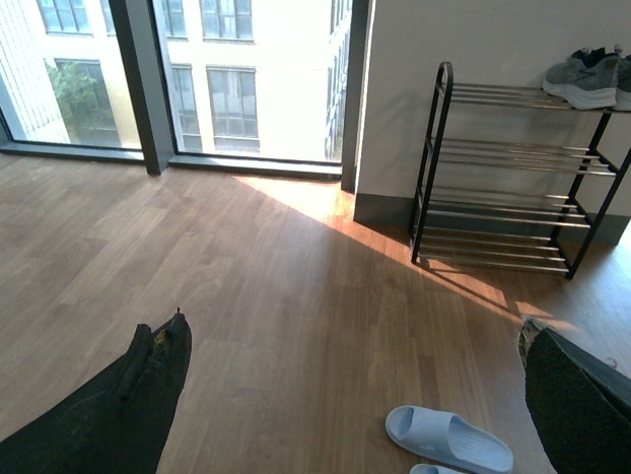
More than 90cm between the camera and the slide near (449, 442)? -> No.
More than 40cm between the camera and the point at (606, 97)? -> Yes.
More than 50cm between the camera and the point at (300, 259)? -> Yes.
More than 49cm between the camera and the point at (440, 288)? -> Yes.
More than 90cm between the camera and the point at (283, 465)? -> No.
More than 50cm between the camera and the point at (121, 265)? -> Yes.
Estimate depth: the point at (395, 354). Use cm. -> 87.7cm.
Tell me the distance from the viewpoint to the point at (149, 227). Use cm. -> 130.8cm.
